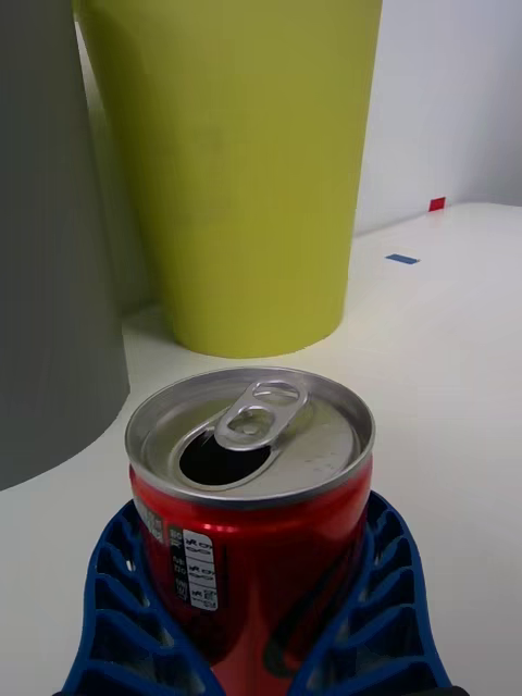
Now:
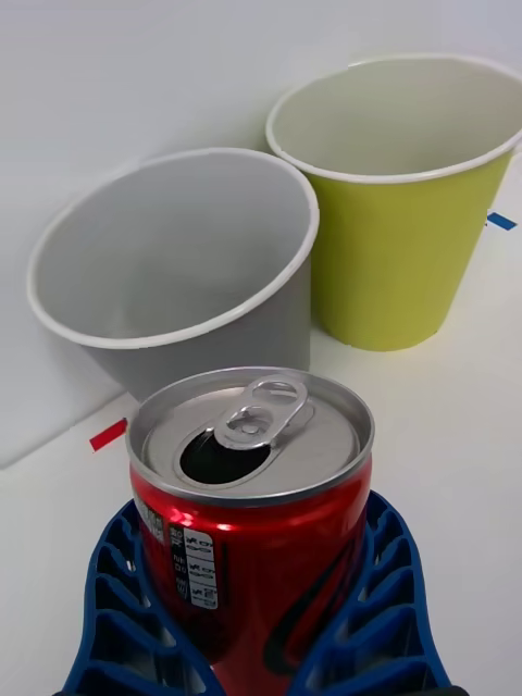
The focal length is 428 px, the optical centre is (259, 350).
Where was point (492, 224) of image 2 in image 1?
[393, 261]
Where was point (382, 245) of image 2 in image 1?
[208, 112]
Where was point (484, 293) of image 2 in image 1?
[388, 305]
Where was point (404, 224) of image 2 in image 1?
[230, 65]
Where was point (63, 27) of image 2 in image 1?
out of view
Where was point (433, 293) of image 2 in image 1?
[305, 240]
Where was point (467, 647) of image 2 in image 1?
out of view
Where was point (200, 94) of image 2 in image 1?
out of view
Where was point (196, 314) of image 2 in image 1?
out of view
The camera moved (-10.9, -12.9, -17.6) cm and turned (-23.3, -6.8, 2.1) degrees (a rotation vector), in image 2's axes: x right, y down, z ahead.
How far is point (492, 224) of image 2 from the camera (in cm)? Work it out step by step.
Same point in image 1: (393, 261)
Lens distortion: small
Without the rotation = (393, 261) rotated by (23.3, 6.8, -2.1) degrees = (479, 30)
Parallax in y = 30 - 224 = -194 px
Pixels from centre = 30 - 350 = -320 px
Depth = (focal length × move down - pixels from centre × move ahead) / parallax = (428 × (-12.9) - (-320) × (-17.6)) / (-194) = (-5521.2 - 5632) / (-194) = -11153.2 / (-194) = 57.5 cm
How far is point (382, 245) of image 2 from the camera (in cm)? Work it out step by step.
Same point in image 1: (208, 112)
Lens distortion: small
Without the rotation = (208, 112) rotated by (23.3, 6.8, -2.1) degrees = (233, -197)
Parallax in y = -197 - 245 = -442 px
Pixels from centre = -197 - 350 = -547 px
Depth = (focal length × move down - pixels from centre × move ahead) / parallax = (428 × (-12.9) - (-547) × (-17.6)) / (-442) = (-5521.2 - 9627.2) / (-442) = -15148.4 / (-442) = 34.3 cm
